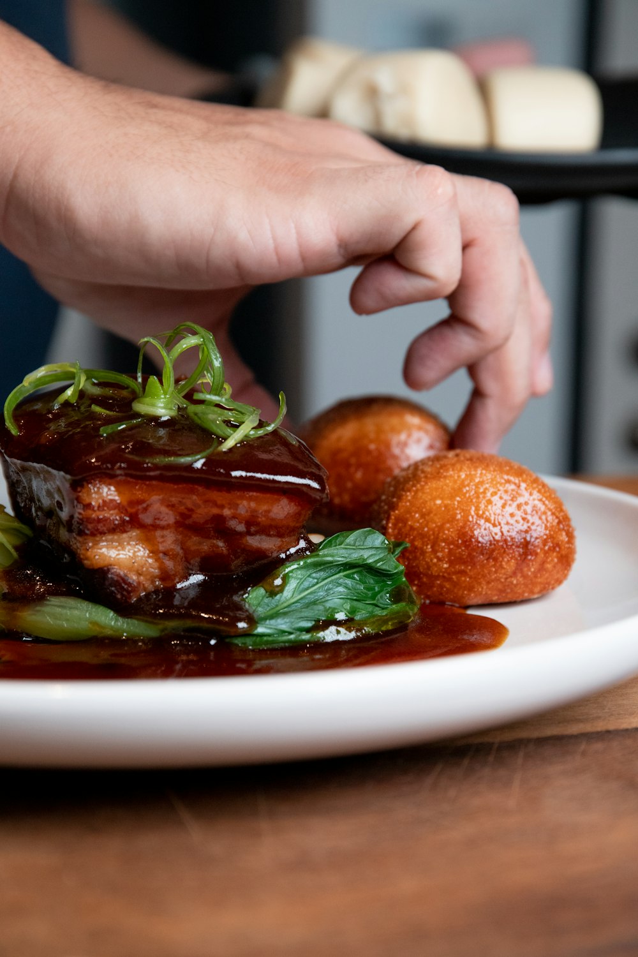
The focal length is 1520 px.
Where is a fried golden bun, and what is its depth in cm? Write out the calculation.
Pixel: (476, 528)
Opposite edges: (379, 499), (572, 559)
Size in pixels = sqrt((572 - 379)^2 + (559 - 499)^2) = 202 px
Physical size ≈ 6.3 cm
Distance = focal length * physical size / size in pixels = 1520 * 6.3 / 202 = 47.4 cm
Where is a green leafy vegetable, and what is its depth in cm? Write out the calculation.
Pixel: (333, 593)
Opposite edges: (229, 639), (402, 568)
Size in pixels = sqrt((402 - 229)^2 + (639 - 568)^2) = 187 px
Physical size ≈ 5.3 cm
Distance = focal length * physical size / size in pixels = 1520 * 5.3 / 187 = 43.1 cm
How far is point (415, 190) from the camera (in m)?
0.51
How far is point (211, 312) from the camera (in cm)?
63.7
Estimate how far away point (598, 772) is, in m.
0.38
